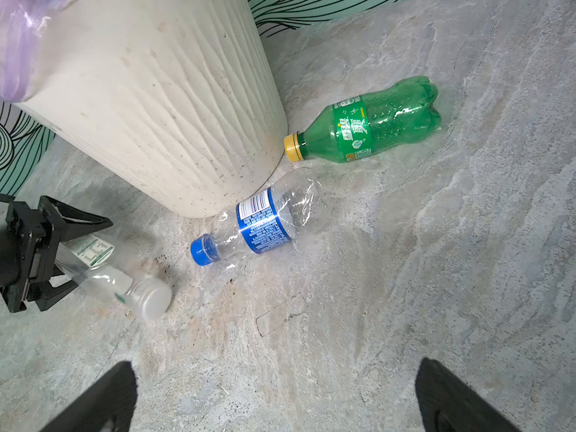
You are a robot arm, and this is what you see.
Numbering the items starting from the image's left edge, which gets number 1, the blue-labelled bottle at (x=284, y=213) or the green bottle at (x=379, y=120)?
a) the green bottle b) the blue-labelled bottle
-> b
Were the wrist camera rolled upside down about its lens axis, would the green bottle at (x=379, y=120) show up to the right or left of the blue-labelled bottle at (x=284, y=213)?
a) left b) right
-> a
